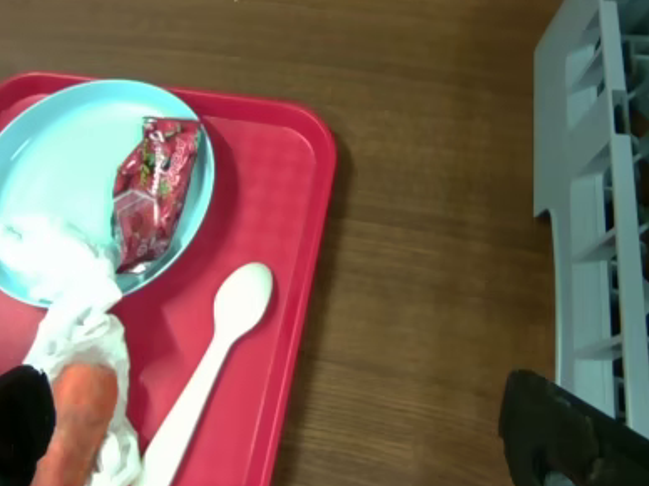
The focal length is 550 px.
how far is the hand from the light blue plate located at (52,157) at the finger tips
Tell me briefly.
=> About 0.375 m straight-line.
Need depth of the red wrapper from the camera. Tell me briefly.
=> Somewhere near 0.386 m.
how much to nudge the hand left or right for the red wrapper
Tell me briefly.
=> 0.086 m left, approximately.
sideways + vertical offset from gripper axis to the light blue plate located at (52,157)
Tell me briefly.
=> The gripper should go 0.173 m left and 0.078 m down.
